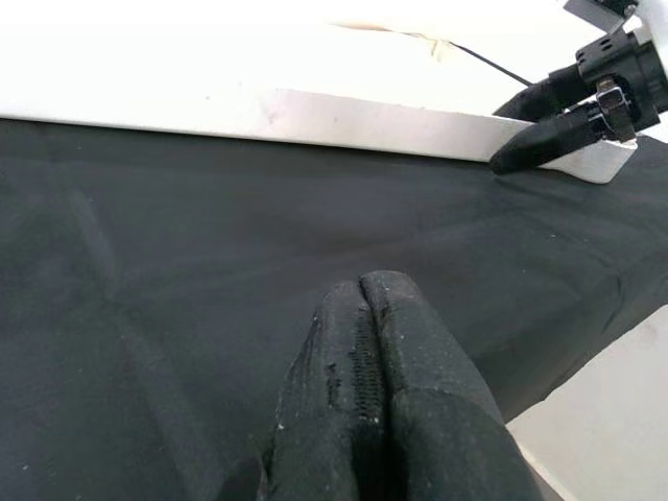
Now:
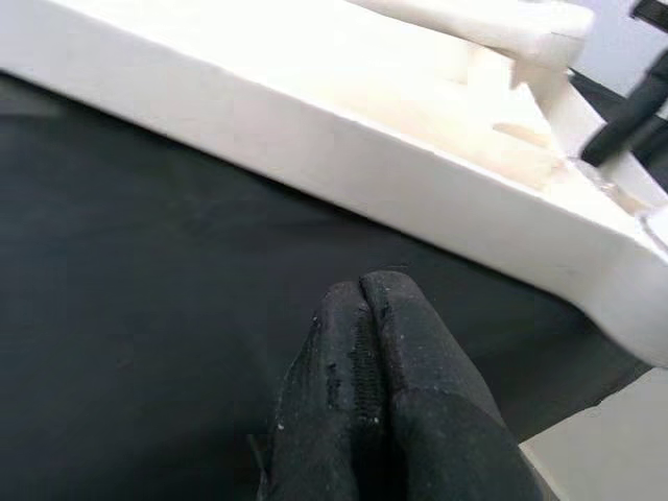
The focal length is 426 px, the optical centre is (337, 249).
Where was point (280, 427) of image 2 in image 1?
on the gripper
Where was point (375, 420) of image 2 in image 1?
on the gripper
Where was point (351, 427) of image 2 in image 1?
on the gripper
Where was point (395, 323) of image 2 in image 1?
on the gripper
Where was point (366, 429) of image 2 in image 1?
on the gripper
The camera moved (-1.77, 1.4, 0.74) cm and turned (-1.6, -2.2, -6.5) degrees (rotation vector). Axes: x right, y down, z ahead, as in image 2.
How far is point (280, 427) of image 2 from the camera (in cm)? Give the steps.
Match in image 1: it moves with the camera, so can't triangulate
Depth ≈ 6.6 cm
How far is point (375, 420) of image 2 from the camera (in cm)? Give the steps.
Match in image 1: it moves with the camera, so can't triangulate
Depth ≈ 5.6 cm
